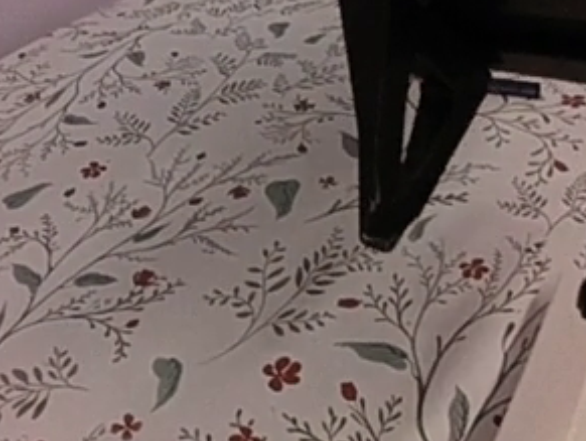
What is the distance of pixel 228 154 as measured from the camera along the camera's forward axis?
414 mm

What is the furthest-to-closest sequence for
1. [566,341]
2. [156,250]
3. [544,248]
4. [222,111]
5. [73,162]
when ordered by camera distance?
[222,111] → [73,162] → [156,250] → [544,248] → [566,341]

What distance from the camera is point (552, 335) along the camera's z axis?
0.252 meters

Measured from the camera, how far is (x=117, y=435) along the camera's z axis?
0.866 feet

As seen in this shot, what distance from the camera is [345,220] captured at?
1.165ft

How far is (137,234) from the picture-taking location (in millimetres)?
361

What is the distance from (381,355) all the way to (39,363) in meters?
0.154

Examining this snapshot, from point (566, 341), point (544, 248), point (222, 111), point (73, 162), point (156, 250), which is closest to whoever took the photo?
point (566, 341)

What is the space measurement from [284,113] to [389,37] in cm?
26.0

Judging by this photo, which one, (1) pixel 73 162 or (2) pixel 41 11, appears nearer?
(1) pixel 73 162

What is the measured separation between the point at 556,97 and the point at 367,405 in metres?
0.271

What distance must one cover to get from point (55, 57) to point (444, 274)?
0.400 metres

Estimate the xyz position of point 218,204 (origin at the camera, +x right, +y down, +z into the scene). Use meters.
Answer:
(-0.041, -0.009, 0.375)

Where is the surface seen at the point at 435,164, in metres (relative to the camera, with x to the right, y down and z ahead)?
(0.047, -0.018, 0.221)

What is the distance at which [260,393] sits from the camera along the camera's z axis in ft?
0.904

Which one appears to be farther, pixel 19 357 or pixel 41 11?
pixel 41 11

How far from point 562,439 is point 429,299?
10.8 centimetres

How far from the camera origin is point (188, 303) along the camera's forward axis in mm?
319

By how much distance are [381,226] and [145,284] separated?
165 mm

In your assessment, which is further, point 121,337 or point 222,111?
point 222,111

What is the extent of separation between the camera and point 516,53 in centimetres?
20.6

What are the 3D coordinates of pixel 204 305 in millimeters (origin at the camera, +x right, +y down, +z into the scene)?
(-41, 39, 318)

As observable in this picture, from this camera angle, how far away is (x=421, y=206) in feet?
0.714
